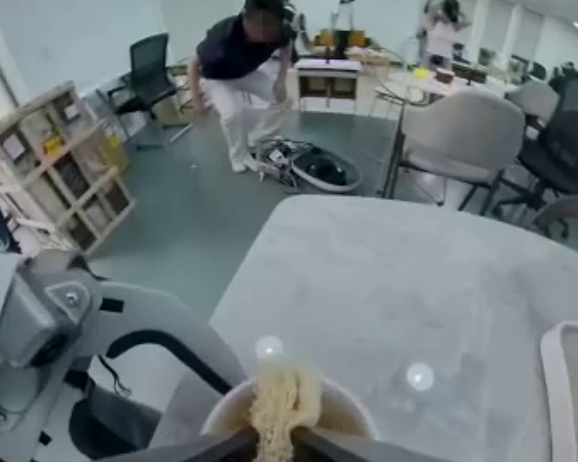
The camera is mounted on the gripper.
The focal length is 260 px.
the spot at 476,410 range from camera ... 15 cm.
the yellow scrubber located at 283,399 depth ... 8 cm.
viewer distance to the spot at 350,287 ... 25 cm.
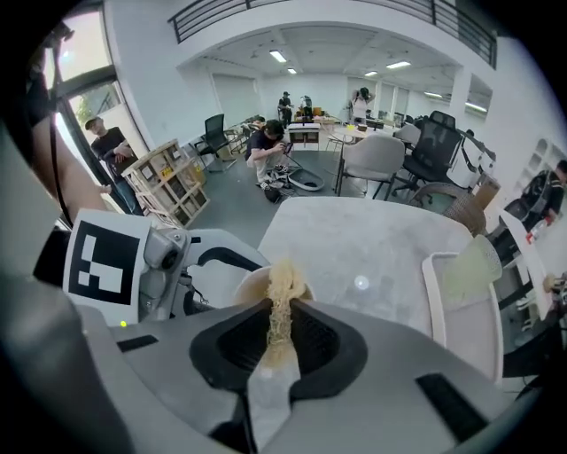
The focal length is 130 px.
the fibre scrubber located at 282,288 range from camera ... 9 cm.
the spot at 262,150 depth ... 134 cm.
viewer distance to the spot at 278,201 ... 149 cm.
